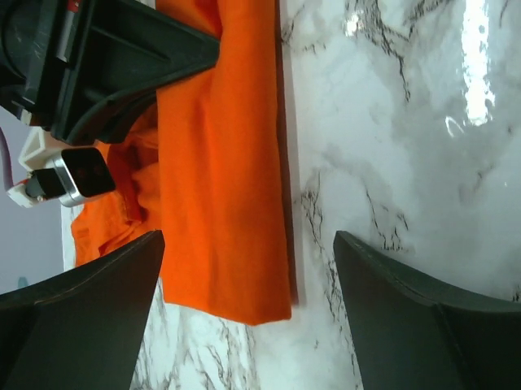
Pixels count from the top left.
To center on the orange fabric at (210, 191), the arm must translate left.
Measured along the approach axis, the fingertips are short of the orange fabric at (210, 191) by 0.040 m.
